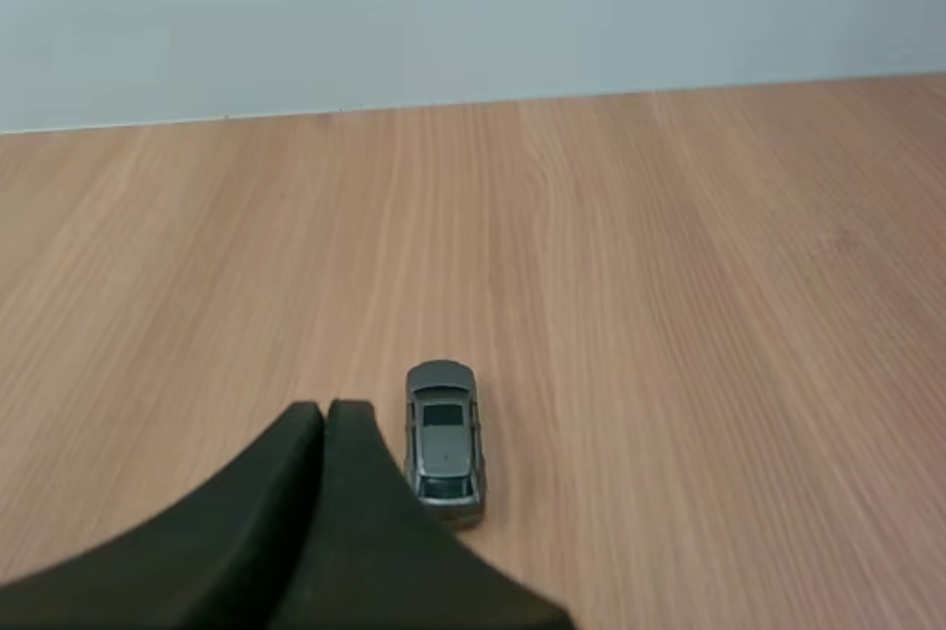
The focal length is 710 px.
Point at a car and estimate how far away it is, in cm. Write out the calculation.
Pixel: (446, 459)
Edge pixels: (408, 443), (481, 443)
Apparent span = 481 - 408 = 73 px
Real span ≈ 2.4 cm
Distance from the camera = focal length · real span / apparent span = 710 · 2.4 / 73 = 23.3 cm
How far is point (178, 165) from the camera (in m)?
0.451
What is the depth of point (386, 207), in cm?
38.8
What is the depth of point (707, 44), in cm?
44.5
